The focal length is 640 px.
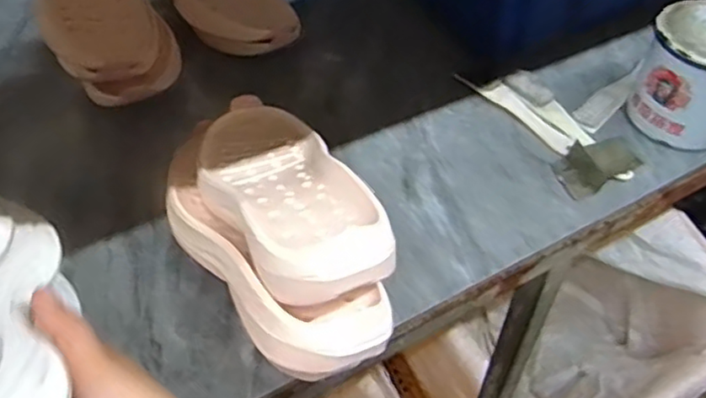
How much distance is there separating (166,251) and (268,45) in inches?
10.04

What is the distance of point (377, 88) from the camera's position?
0.68m

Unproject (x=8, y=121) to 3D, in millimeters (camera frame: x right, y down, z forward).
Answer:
(-342, -77, 637)

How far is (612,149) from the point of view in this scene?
1.968 ft

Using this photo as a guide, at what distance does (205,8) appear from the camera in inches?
26.55

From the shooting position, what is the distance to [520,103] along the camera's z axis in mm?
652

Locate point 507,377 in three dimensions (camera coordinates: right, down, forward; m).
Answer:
(0.178, 0.205, 0.739)

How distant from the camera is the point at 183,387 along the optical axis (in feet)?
1.48

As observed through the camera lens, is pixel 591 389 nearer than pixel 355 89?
No

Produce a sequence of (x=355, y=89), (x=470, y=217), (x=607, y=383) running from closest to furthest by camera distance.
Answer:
(x=470, y=217)
(x=355, y=89)
(x=607, y=383)

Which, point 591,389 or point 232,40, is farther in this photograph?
point 591,389

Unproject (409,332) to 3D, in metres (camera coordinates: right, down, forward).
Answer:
(0.044, 0.104, 0.502)

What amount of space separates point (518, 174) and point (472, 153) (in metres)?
0.05

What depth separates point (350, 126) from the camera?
636 mm

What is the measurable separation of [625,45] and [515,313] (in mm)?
341

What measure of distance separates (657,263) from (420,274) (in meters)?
0.70

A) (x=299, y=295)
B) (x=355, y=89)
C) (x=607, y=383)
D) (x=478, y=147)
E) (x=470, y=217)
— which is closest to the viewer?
(x=299, y=295)

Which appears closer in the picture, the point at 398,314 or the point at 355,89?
the point at 398,314

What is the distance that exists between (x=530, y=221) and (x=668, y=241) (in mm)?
622

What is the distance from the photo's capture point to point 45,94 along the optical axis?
65.7cm

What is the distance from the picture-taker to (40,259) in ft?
1.29

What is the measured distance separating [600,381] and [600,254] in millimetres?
210

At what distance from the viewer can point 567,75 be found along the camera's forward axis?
27.24 inches
